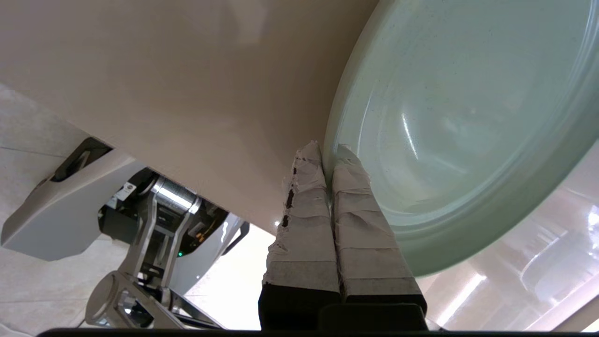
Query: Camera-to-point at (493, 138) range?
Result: 19.6 centimetres
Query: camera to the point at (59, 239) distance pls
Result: 85.3 centimetres
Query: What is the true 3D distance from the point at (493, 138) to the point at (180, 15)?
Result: 19.2 centimetres
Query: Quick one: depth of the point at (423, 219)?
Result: 20.2 centimetres
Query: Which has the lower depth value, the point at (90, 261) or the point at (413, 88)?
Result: The point at (413, 88)
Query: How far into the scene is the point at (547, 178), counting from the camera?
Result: 20.3 centimetres
